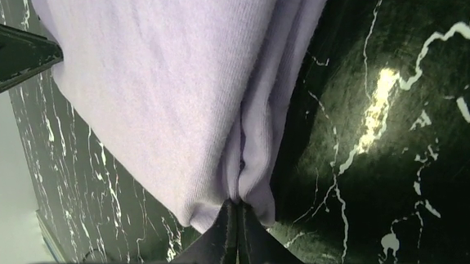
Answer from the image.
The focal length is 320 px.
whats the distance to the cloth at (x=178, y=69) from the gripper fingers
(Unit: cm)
6.6 centimetres
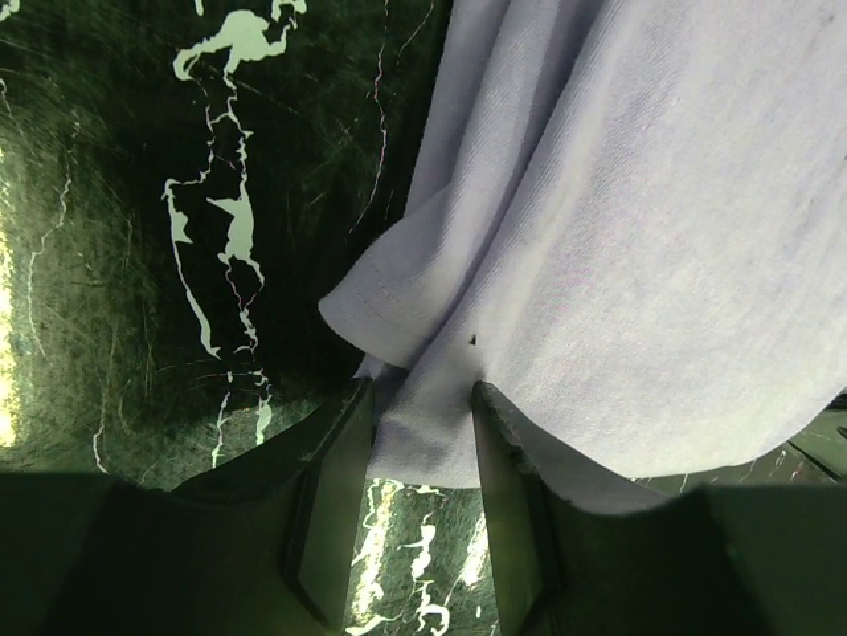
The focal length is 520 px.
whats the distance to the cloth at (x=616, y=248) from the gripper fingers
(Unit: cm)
6.9 centimetres
